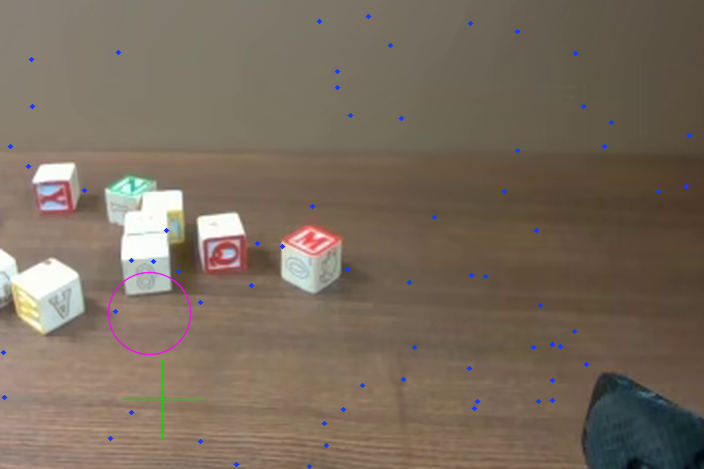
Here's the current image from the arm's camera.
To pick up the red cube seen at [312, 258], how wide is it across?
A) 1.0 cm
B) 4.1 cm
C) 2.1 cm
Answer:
B
